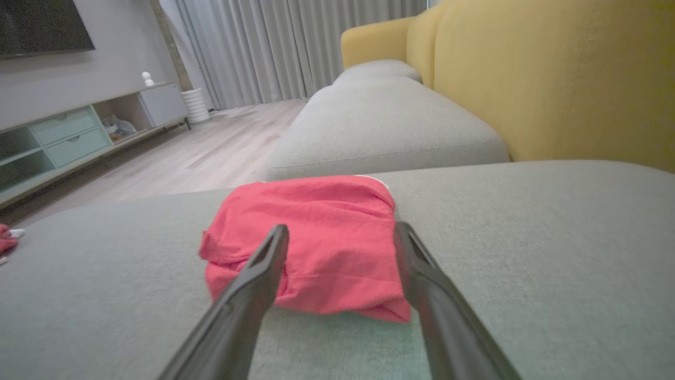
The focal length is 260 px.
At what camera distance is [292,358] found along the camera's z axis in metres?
0.161

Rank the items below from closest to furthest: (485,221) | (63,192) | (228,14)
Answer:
(485,221) < (63,192) < (228,14)

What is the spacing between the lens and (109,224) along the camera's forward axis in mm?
367

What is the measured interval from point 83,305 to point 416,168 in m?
0.544

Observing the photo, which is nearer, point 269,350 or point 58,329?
point 269,350

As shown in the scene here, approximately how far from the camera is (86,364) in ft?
0.582

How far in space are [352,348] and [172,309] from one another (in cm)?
14.9

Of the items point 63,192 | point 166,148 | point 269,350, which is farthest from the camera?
point 166,148

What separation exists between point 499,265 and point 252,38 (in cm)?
392.0

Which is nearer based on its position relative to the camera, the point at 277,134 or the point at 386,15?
the point at 277,134

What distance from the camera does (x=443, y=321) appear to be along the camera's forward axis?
0.068 meters

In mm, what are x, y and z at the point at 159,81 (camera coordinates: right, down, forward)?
(-1963, -1432, 2805)

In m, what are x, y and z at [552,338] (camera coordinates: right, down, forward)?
(0.127, 0.075, 0.149)

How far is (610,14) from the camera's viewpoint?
0.348 m

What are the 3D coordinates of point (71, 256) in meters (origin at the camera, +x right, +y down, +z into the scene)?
(-0.322, 0.055, 0.302)

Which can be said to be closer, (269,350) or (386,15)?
(269,350)

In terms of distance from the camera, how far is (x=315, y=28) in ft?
10.178

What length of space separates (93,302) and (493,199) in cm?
40.3

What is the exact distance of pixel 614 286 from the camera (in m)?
0.170

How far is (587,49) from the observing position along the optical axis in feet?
1.252

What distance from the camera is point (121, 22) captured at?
2381 millimetres

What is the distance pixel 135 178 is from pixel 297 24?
8.500 feet

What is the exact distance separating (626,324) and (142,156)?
282.9 cm
